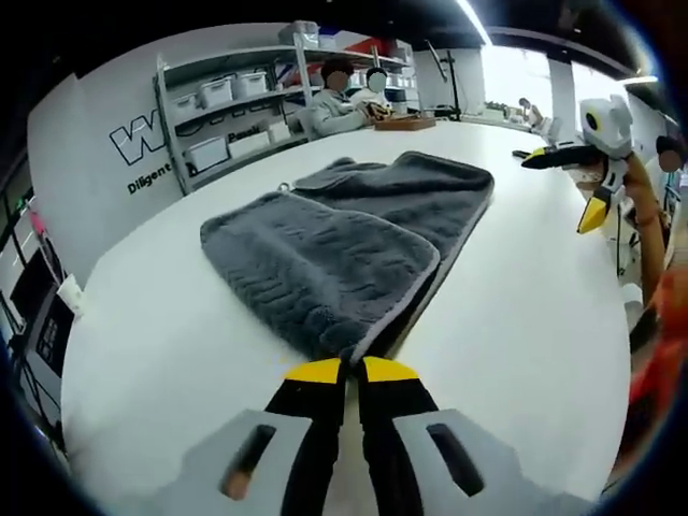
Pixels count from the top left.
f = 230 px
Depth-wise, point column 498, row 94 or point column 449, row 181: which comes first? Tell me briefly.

Point column 449, row 181, I think.

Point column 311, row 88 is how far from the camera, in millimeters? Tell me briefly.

Approximately 2095mm.

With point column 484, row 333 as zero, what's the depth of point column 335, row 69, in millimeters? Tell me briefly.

It's 1117mm farther away.

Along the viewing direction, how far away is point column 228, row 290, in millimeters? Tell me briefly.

Point column 228, row 290 sits about 222mm away.

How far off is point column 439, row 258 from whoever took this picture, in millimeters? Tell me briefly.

Looks like 194mm.

